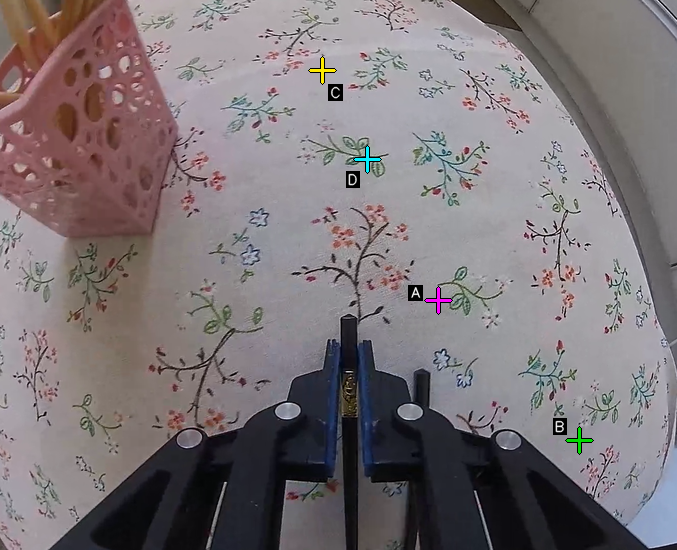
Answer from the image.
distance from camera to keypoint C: 7 inches
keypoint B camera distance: 5 inches
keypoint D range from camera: 6 inches
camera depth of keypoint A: 6 inches
